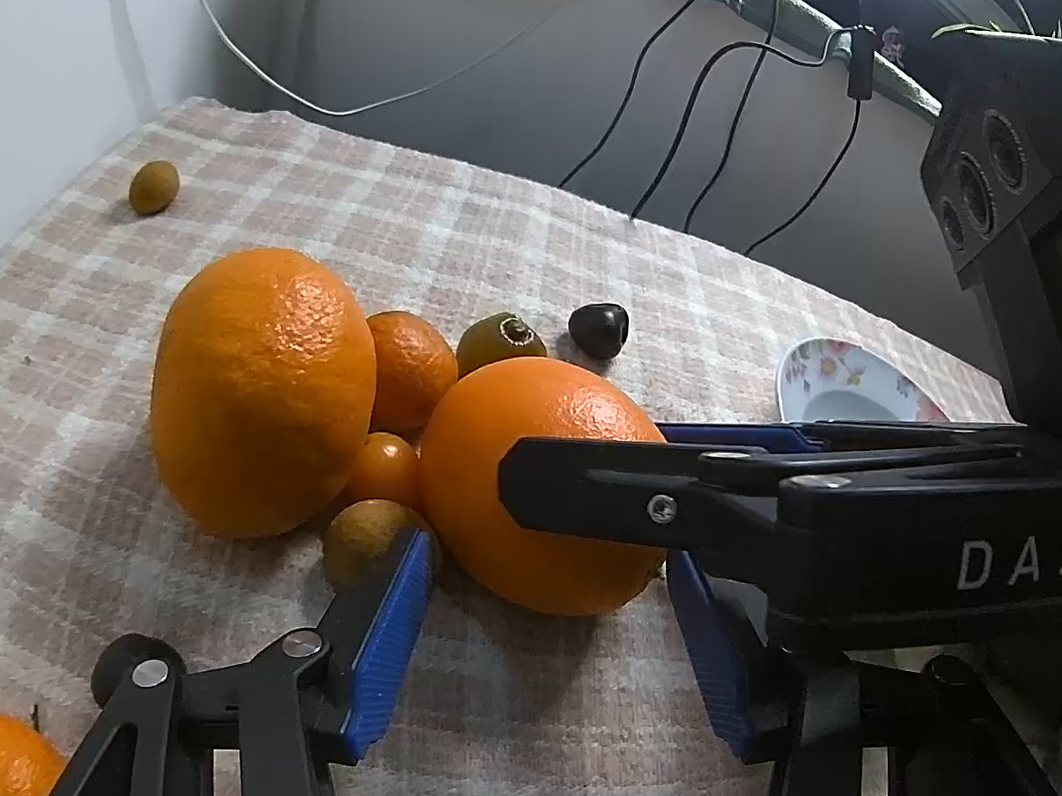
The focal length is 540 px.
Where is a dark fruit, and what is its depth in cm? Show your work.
Location: (595, 327)
Edges: (568, 331), (628, 331)
Apparent size = 628 - 568 = 60 px
Actual size ~ 2.5 cm
Distance = focal length * actual size / apparent size = 540 * 2.5 / 60 = 22.5 cm
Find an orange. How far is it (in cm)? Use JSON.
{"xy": [267, 367], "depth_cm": 9.8}
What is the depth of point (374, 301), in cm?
20.9
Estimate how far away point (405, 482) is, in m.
0.144
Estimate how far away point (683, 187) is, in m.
0.467
